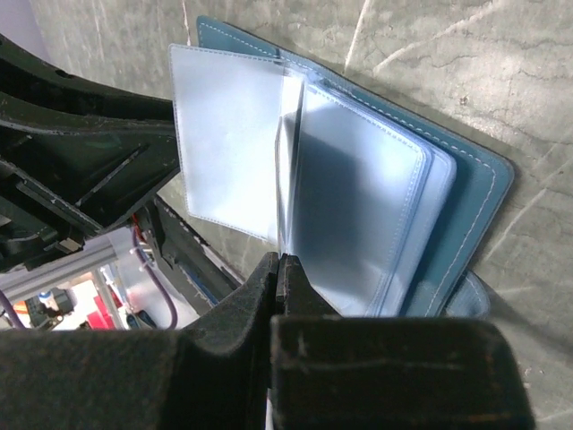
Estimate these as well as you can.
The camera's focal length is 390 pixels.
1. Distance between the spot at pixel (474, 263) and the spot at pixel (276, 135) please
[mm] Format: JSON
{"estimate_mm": 93}
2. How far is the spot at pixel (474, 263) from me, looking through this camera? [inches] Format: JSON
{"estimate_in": 4.9}
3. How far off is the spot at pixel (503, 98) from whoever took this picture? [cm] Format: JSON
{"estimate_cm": 9.9}
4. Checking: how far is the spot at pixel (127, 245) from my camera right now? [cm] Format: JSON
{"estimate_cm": 64.2}
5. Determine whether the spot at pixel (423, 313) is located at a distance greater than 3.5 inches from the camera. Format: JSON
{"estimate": true}
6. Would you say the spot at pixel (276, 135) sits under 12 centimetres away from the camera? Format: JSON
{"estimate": false}
